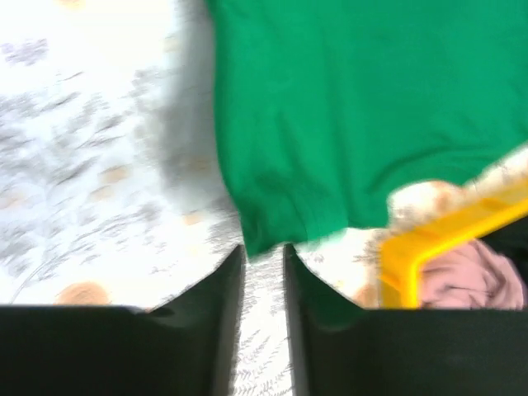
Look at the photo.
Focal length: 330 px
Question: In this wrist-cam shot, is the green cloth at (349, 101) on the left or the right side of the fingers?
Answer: right

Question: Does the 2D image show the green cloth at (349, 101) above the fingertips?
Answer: yes

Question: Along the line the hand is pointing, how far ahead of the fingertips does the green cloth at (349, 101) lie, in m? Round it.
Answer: 0.18 m

